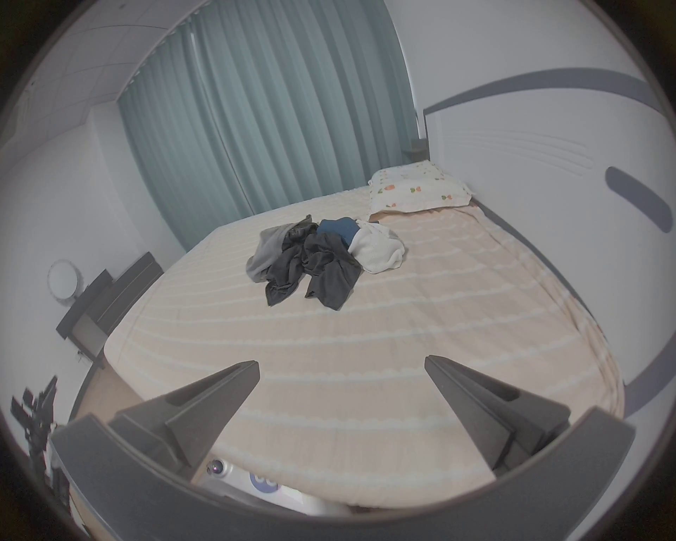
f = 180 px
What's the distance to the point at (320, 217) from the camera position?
~928 mm
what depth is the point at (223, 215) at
~1843 mm
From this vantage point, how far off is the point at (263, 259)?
~561 mm
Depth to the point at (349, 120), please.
~1184 mm
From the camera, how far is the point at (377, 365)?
~284 mm
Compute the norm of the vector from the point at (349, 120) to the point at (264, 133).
~741 mm
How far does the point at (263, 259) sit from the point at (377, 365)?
~457 mm
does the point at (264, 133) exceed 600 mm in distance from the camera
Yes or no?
yes
